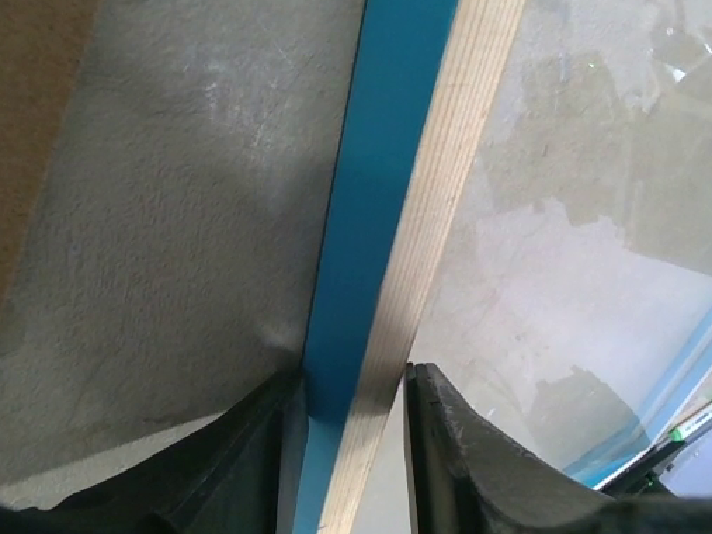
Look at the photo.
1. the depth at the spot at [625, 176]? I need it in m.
Approximately 0.188 m
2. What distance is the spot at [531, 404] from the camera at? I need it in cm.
Approximately 27.1 cm
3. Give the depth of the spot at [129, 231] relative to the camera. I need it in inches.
Approximately 3.8 in
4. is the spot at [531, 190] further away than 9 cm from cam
Yes
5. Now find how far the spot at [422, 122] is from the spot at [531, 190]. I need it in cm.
Approximately 7.1 cm
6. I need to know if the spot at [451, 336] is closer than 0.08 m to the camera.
No
